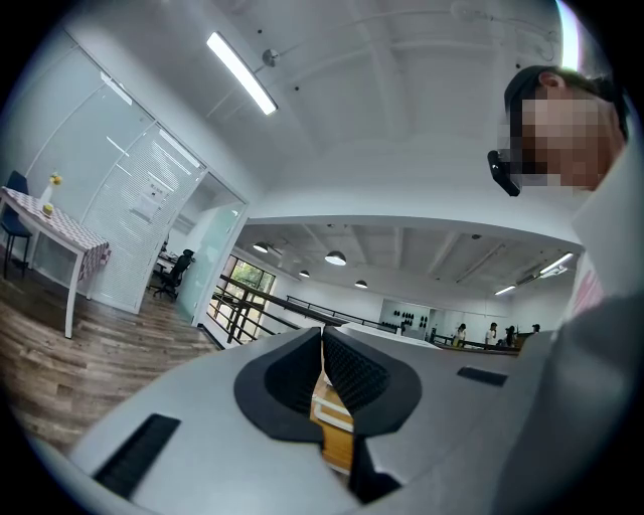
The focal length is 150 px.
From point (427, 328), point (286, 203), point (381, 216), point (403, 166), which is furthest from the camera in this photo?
point (427, 328)

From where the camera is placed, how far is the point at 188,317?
2.03 meters

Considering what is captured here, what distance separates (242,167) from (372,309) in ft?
23.74

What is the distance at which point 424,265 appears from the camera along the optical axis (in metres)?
5.50

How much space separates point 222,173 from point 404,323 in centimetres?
841.4

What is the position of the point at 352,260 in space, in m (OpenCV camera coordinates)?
(1.540, 0.331, 7.133)

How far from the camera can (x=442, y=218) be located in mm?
1279

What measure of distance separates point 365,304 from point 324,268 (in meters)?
2.87

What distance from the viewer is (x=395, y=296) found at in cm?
649.0

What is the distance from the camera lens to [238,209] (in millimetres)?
2656

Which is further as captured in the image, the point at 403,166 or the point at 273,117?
the point at 273,117

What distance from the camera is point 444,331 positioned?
530.8 cm

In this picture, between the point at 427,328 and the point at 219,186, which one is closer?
the point at 219,186

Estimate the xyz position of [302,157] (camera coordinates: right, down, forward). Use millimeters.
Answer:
(-370, -1974, 2815)

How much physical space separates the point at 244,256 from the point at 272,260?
1.24m

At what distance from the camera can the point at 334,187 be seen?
7.085ft

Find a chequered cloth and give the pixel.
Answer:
(53, 219)

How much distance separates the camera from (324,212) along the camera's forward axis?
199.1cm
